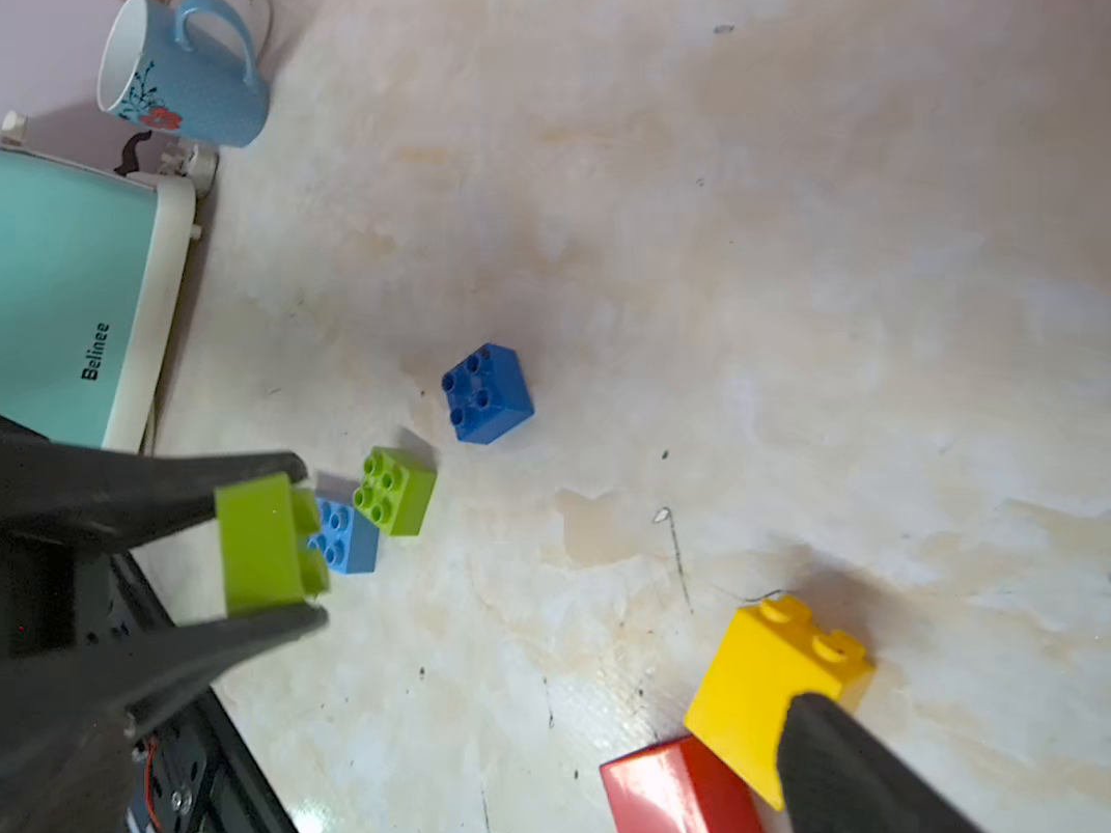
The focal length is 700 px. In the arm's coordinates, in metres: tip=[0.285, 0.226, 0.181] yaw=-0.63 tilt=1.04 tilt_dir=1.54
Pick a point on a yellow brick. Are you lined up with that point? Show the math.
Yellow brick: at (781, 658)
Going straight down, the gripper lands at: (846, 671)
Error right in the image ≈ -0.007 m
Error up in the image ≈ 0.005 m
Image right, in the arm's axes = (cos(yaw), sin(yaw)) = (cos(-0.63), sin(-0.63)) = (0.808, -0.589)
Image up, in the arm's axes = (-sin(yaw), cos(yaw)) = (0.589, 0.808)
Move = error right × image right + error up × image up = -0.007 × (0.808, -0.589) + 0.005 × (0.589, 0.808) = (-0.003, 0.008) m
Goal = tip + move = (0.285, 0.226) + (-0.003, 0.008) = (0.282, 0.234) m
Distance to move = √((-0.003)² + 0.008²) = 0.009 m
Lined up (within 0.02 m)? 0.009 < 0.02, so yes
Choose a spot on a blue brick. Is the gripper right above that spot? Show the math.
Blue brick: at (483, 385)
Going straight down, the gripper lands at: (846, 671)
Error right in the image ≈ -0.125 m
Error up in the image ≈ 0.103 m
Image right, in the arm's axes = (cos(yaw), sin(yaw)) = (cos(-0.63), sin(-0.63)) = (0.808, -0.589)
Image up, in the arm's axes = (-sin(yaw), cos(yaw)) = (0.589, 0.808)
Move = error right × image right + error up × image up = -0.125 × (0.808, -0.589) + 0.103 × (0.589, 0.808) = (-0.040, 0.157) m
Goal = tip + move = (0.285, 0.226) + (-0.040, 0.157) = (0.245, 0.383) m
Distance to move = √((-0.040)² + 0.157²) = 0.162 m
Lined up (within 0.02 m)? 0.162 ≥ 0.02, so no
